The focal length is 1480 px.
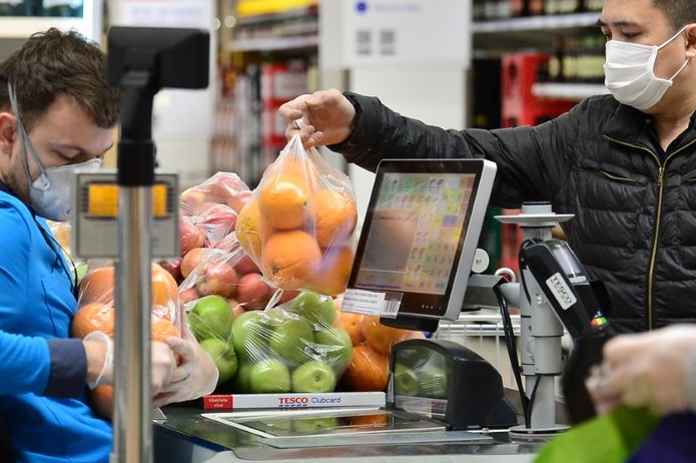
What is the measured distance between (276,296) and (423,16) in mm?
5518

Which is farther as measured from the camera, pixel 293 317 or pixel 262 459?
pixel 293 317

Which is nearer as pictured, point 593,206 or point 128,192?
point 128,192

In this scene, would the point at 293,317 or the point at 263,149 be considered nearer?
the point at 293,317

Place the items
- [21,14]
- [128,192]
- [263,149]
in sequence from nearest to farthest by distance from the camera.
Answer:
[128,192] < [21,14] < [263,149]

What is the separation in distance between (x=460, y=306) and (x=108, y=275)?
2.14 ft

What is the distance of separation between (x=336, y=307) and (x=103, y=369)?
80 centimetres

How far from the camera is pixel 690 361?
4.47ft

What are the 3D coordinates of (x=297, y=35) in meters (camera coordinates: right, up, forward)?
(-0.44, 1.70, 12.86)

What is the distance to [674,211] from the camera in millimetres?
2994

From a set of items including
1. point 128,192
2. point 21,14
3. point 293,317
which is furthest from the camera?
point 21,14

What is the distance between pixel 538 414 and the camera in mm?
2580

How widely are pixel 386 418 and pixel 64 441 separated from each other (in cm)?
60

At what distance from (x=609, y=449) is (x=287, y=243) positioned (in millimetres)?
1544

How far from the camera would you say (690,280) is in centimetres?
297

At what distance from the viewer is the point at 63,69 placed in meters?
2.62

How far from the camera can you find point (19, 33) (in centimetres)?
542

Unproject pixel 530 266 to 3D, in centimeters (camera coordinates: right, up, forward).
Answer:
(30, -6, 243)

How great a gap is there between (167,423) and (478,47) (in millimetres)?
7950

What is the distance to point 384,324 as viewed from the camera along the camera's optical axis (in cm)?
277

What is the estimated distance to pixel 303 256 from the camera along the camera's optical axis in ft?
9.59

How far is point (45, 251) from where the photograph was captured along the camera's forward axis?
2.64 meters

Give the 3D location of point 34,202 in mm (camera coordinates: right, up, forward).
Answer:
(-571, 52, 2700)
